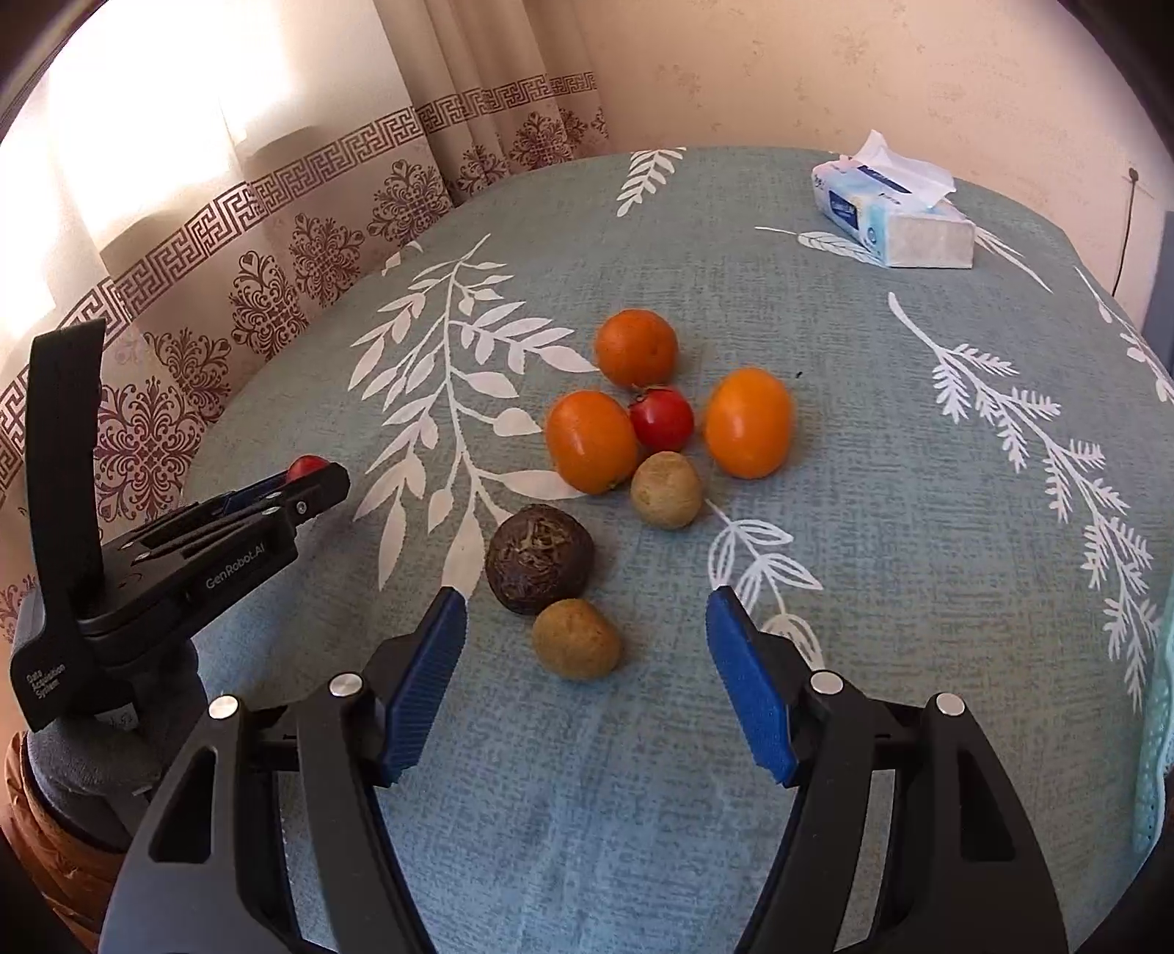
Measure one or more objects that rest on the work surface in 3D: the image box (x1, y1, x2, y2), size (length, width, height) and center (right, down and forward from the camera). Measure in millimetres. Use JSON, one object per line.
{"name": "small brown potato", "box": [532, 599, 622, 680], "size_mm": [26, 22, 21], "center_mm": [-2, 52, 134]}
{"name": "small brown potato", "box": [630, 451, 703, 530], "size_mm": [23, 22, 22], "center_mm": [29, 8, 159]}
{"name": "orange fruit", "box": [703, 368, 795, 479], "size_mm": [34, 31, 30], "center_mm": [61, -16, 162]}
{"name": "orange fruit", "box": [544, 390, 638, 495], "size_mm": [32, 32, 30], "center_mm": [3, -10, 175]}

